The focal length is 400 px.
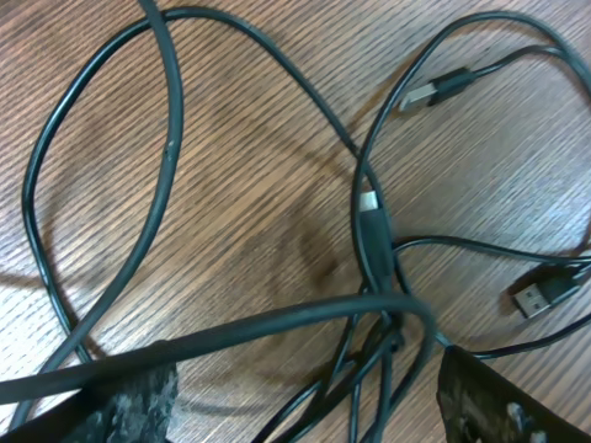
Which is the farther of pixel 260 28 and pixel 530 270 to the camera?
pixel 530 270

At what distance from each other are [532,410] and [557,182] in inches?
6.21

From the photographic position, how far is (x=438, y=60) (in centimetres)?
17.0

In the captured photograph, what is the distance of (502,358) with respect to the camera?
0.179 m

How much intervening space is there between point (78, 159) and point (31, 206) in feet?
0.072

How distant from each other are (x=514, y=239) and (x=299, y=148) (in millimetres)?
108

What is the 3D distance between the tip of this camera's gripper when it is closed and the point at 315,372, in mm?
71

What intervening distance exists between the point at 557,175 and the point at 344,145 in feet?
0.352

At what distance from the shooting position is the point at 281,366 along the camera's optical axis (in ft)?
0.519

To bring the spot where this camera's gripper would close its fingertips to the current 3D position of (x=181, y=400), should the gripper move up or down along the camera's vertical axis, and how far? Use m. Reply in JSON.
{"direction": "down", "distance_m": 0.033}

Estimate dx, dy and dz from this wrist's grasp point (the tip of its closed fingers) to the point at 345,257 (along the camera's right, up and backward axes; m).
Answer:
(0.017, 0.019, -0.068)

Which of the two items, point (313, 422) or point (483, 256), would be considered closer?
point (313, 422)

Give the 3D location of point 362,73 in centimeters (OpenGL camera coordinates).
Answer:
(2.8, 6.1, -16.3)

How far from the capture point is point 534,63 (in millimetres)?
180

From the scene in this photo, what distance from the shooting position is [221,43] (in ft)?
0.498

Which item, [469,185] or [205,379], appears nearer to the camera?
[205,379]

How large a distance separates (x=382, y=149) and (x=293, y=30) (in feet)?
0.194

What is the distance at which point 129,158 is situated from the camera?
0.146m

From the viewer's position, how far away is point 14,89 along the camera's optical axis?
0.138 metres

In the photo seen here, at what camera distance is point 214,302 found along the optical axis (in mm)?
153

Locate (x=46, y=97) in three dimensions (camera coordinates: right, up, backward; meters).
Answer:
(-0.086, 0.043, -0.140)

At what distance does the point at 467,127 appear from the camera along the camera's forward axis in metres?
0.173

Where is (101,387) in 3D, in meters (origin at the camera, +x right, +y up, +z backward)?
(-0.033, -0.029, -0.070)

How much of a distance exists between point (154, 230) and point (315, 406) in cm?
9.1

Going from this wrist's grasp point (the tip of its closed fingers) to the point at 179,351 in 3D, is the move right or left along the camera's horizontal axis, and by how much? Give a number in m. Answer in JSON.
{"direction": "left", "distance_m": 0.030}
